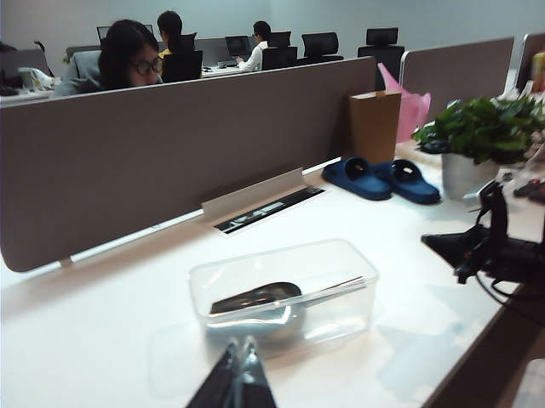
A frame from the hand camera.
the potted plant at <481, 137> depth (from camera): 0.91 metres
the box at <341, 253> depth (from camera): 0.69 metres
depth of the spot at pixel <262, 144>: 1.08 metres
